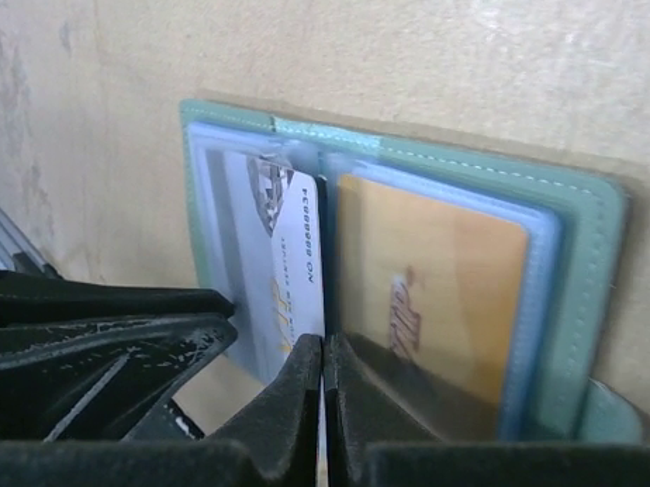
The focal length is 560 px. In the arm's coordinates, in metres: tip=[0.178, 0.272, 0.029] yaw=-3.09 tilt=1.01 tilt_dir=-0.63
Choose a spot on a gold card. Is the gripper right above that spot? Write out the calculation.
Gold card: at (432, 270)
Spot straight below the gripper: (366, 329)
Error right in the image ≈ 0.024 m
Error up in the image ≈ 0.024 m
Image right, in the arm's axes = (cos(yaw), sin(yaw)) = (cos(-3.09), sin(-3.09)) = (-0.999, -0.052)
Image up, in the arm's axes = (-sin(yaw), cos(yaw)) = (0.052, -0.999)
Move = error right * image right + error up * image up = 0.024 * (-0.999, -0.052) + 0.024 * (0.052, -0.999) = (-0.023, -0.025) m
New position = tip + move = (0.178, 0.272) + (-0.023, -0.025) = (0.155, 0.247) m
Length of the move = sqrt((-0.023)^2 + (-0.025)^2) = 0.034 m
Lined up (within 0.02 m)? 0.034 >= 0.02, so no
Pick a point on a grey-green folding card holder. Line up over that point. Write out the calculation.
Grey-green folding card holder: at (573, 406)
Spot straight below the gripper: (366, 329)
Error right in the image ≈ 0.061 m
Error up in the image ≈ 0.002 m
Image right, in the arm's axes = (cos(yaw), sin(yaw)) = (cos(-3.09), sin(-3.09)) = (-0.999, -0.052)
Image up, in the arm's axes = (-sin(yaw), cos(yaw)) = (0.052, -0.999)
Move = error right * image right + error up * image up = 0.061 * (-0.999, -0.052) + 0.002 * (0.052, -0.999) = (-0.061, -0.005) m
New position = tip + move = (0.178, 0.272) + (-0.061, -0.005) = (0.117, 0.267) m
Length of the move = sqrt((-0.061)^2 + (-0.005)^2) = 0.061 m
Lined up before the move (within 0.02 m)? 0.061 >= 0.02, so no
